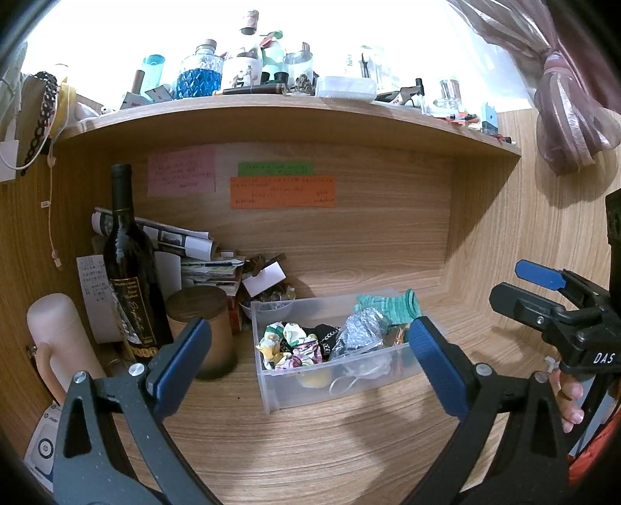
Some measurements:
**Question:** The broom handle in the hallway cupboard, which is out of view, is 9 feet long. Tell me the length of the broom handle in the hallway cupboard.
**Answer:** The broom handle is 9 feet long.

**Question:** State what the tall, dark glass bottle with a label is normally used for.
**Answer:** Holding wine.

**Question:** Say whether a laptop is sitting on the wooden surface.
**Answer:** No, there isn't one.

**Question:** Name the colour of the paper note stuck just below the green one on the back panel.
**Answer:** Orange.

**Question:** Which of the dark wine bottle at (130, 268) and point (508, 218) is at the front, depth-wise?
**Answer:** the dark wine bottle at (130, 268)

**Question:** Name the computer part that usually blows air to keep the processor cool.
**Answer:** The fan.

